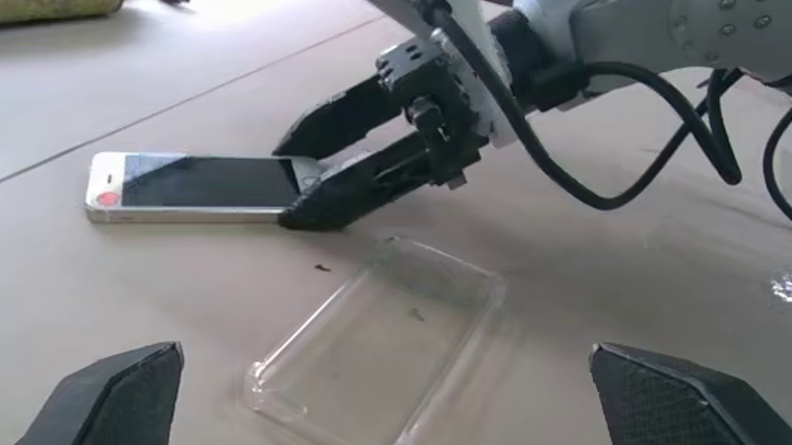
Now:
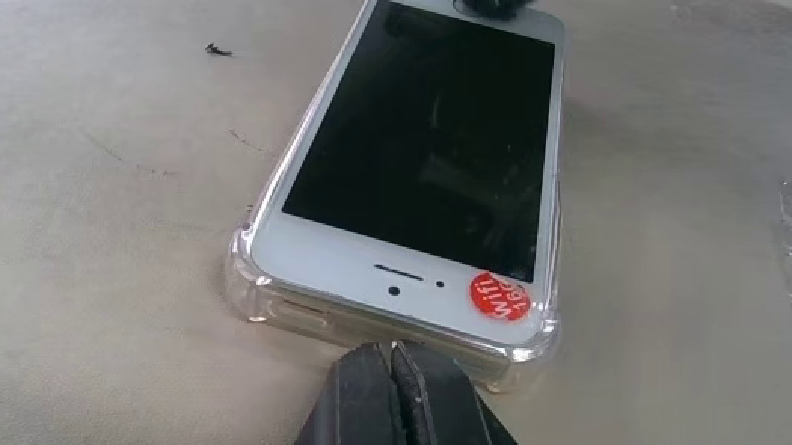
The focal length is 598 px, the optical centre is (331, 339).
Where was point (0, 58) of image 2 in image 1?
[204, 270]
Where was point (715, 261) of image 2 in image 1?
hidden
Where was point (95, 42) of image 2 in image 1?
[257, 262]
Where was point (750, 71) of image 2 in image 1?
[695, 303]
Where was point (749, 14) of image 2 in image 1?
[709, 256]
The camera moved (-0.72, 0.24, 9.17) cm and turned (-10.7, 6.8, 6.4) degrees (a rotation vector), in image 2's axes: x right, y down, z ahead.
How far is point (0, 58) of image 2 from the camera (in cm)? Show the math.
Same point in image 1: (204, 270)
Lens distortion: small
With the camera's turn undone = (204, 270) rotated by (10.7, -6.8, -6.4) degrees = (107, 169)
Parallax in y = 169 - 58 = 111 px
Pixels from centre = 169 - 339 = -170 px
Depth = (focal length * move down - pixels from centre * move ahead) / parallax = (598 * 0.24 - (-170) * 9.17) / 111 = (143.52 - (-1558.9)) / 111 = 1702.42 / 111 = 15.3 cm
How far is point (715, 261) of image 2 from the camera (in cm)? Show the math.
Same point in image 1: hidden, so can't triangulate
Estimated depth ≈ 13.5 cm
